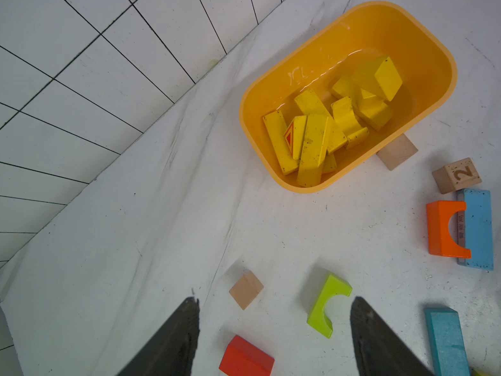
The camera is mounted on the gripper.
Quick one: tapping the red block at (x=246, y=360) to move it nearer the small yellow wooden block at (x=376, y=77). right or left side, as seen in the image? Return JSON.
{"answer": "left"}

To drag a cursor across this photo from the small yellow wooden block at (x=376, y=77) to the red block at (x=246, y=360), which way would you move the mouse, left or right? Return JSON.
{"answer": "left"}

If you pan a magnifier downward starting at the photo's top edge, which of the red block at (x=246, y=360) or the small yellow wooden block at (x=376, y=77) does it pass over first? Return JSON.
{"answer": "the small yellow wooden block"}

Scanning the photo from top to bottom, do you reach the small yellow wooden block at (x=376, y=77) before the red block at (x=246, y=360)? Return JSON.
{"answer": "yes"}

